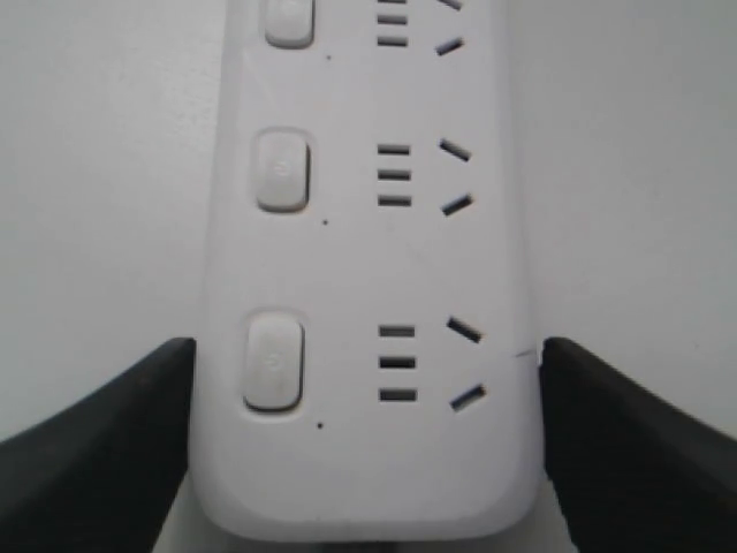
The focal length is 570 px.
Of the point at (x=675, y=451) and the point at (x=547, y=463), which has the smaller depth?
The point at (x=675, y=451).
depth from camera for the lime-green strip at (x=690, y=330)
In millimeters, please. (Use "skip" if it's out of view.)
skip
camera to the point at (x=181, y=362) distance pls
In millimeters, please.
110 millimetres.
